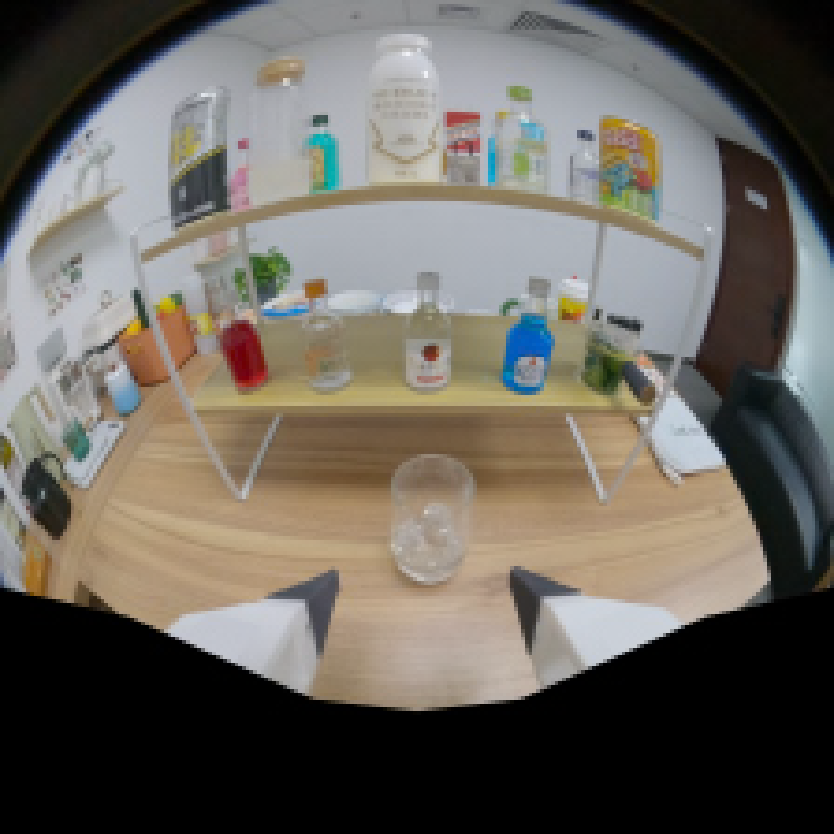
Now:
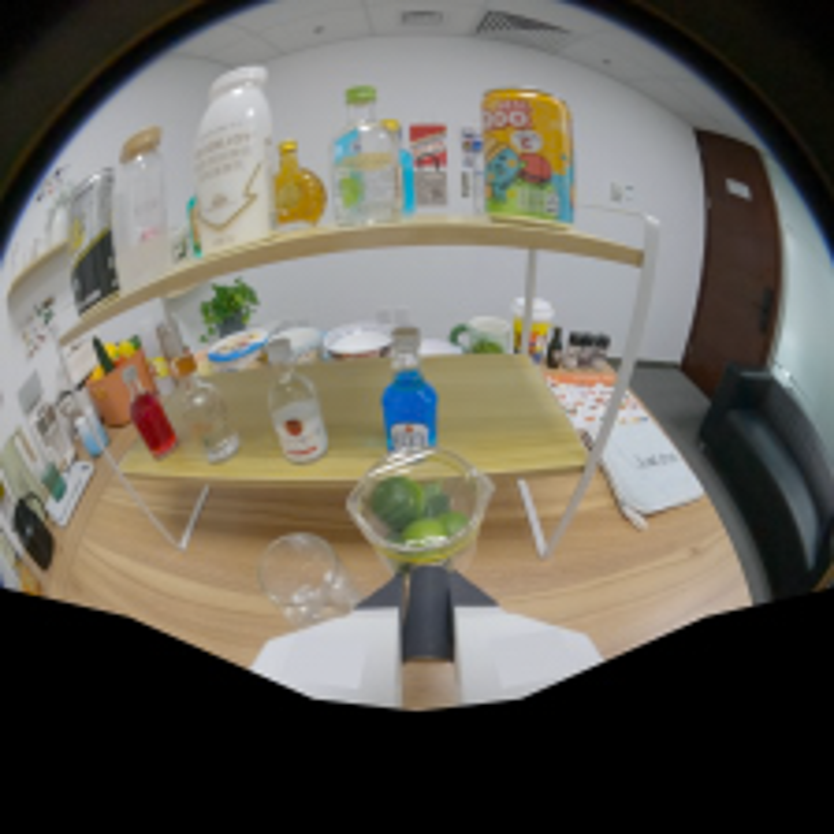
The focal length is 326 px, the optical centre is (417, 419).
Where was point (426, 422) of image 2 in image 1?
[545, 358]
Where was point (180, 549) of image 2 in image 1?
[240, 499]
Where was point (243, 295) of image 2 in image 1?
[277, 265]
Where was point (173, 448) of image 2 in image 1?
[263, 382]
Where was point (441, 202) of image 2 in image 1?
hidden
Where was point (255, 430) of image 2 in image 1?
[365, 364]
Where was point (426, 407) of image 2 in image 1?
[545, 346]
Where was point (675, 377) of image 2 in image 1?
[690, 373]
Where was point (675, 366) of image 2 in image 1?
[690, 362]
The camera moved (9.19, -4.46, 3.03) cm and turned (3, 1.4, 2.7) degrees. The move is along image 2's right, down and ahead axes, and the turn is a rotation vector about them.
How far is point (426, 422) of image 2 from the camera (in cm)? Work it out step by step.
In image 1: (545, 358)
Lens distortion: too large to triangulate
Depth by eye ≈ 22.8 cm
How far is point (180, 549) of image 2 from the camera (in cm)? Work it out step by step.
In image 1: (240, 499)
Lens distortion: too large to triangulate
Depth by eye ≈ 32.9 cm
